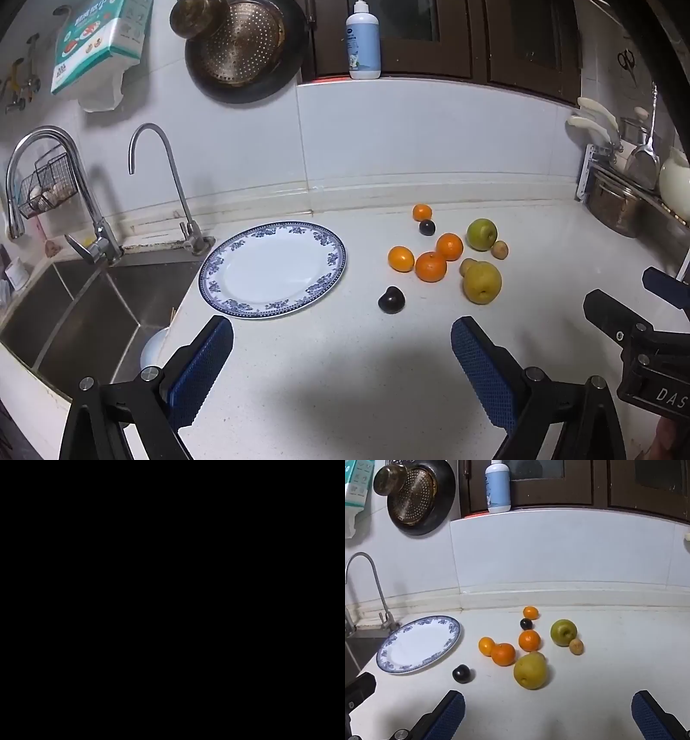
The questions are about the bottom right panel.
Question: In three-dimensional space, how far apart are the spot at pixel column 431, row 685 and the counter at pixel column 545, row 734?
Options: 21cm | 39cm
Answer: 21cm

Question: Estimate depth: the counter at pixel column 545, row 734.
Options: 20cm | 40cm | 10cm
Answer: 20cm

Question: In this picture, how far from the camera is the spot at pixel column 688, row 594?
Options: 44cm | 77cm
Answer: 44cm

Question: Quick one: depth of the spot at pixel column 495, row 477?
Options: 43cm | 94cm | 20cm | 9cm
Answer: 43cm

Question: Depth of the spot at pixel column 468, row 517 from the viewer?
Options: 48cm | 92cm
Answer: 48cm

